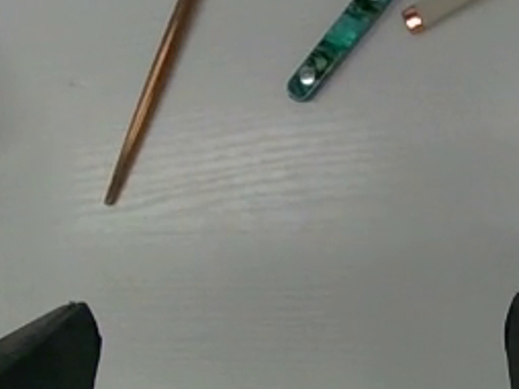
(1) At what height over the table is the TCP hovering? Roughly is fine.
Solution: ~8 inches
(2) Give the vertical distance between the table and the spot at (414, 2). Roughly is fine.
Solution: ~0 inches
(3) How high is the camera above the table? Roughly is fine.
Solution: ~14 inches
